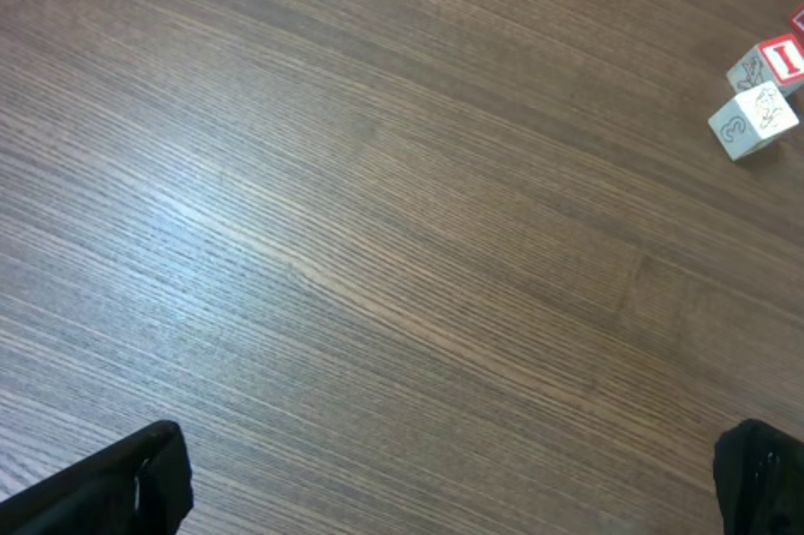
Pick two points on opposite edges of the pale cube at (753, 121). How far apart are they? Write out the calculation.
True size: about 3.1 cm
Edge pixels: (737, 96), (767, 142)
Apparent size = sqrt((767 - 737)^2 + (142 - 96)^2) = 55 px
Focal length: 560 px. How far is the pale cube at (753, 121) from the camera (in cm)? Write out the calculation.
Depth = focal length * true size / apparent size = 560 * 3.1 / 55 = 31.6 cm
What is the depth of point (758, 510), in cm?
8.8
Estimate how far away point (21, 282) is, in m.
0.259
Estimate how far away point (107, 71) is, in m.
0.296
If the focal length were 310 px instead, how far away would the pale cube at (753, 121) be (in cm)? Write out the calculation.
Depth = focal length * true size / apparent size = 310 * 3.1 / 55 = 17.5 cm
